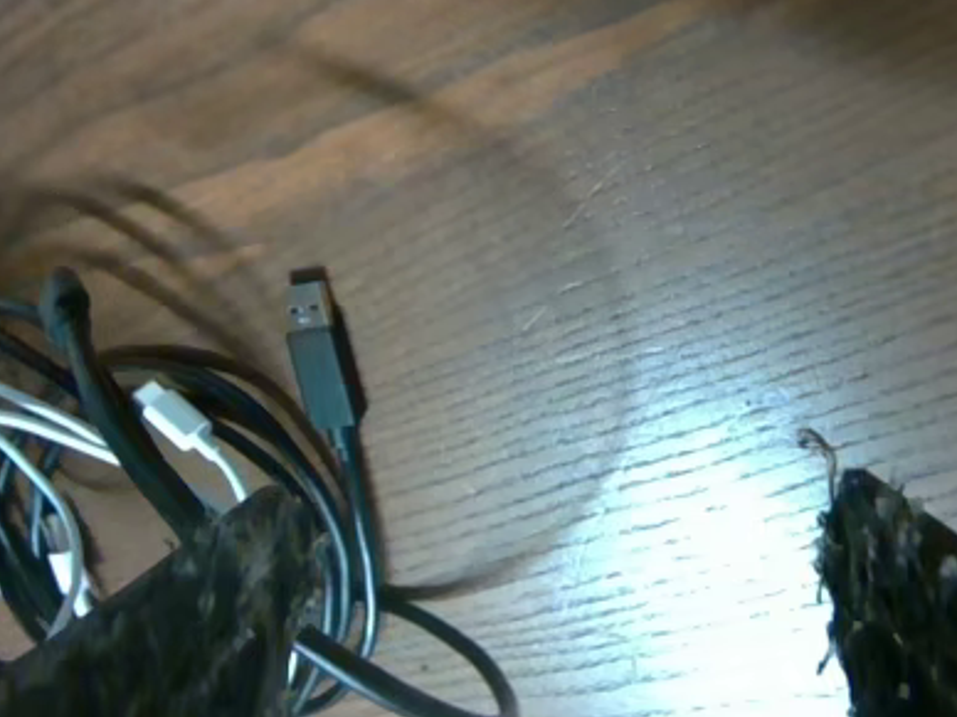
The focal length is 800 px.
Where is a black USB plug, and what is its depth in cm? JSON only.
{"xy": [319, 338], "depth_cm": 21.3}
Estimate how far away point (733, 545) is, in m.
0.198
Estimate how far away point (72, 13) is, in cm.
21.7
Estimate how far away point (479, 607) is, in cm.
22.2
